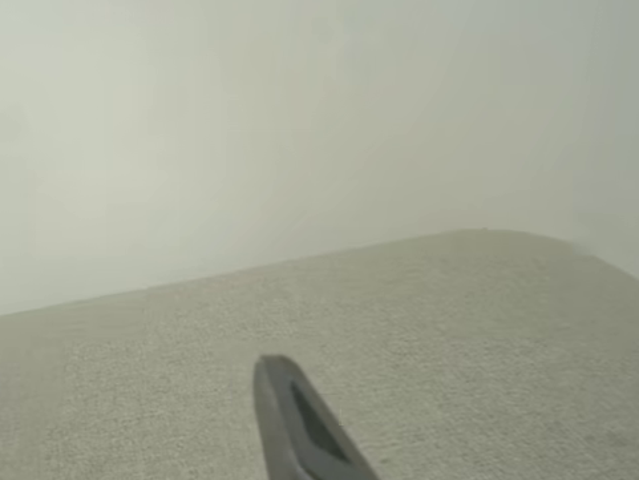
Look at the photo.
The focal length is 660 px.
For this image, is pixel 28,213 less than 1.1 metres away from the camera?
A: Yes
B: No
A
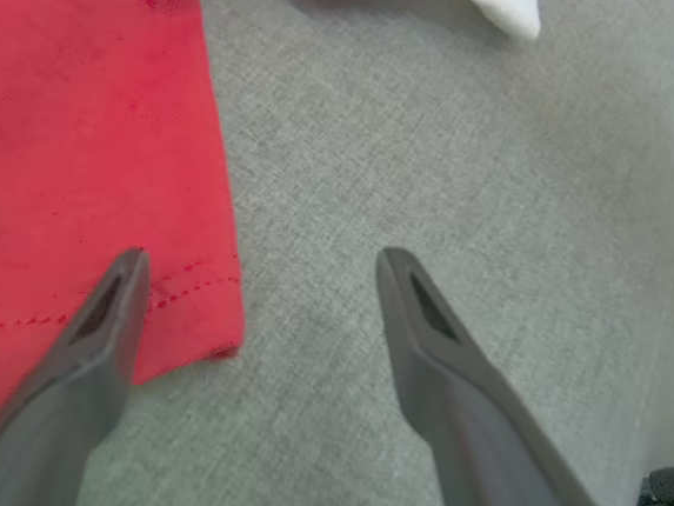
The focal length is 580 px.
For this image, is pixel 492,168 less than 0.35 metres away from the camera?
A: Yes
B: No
A
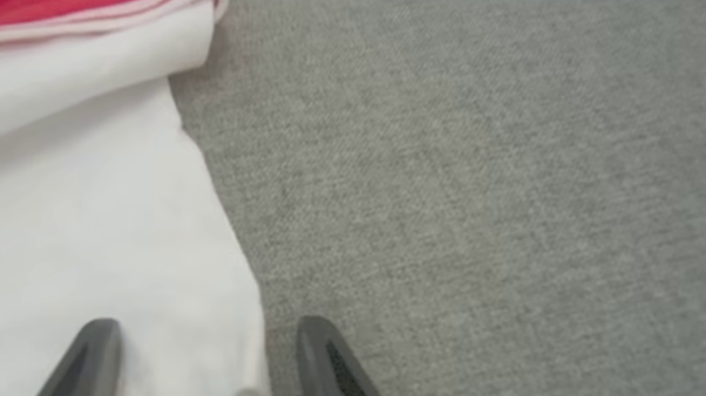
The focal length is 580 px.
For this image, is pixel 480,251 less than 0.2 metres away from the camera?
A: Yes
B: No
A
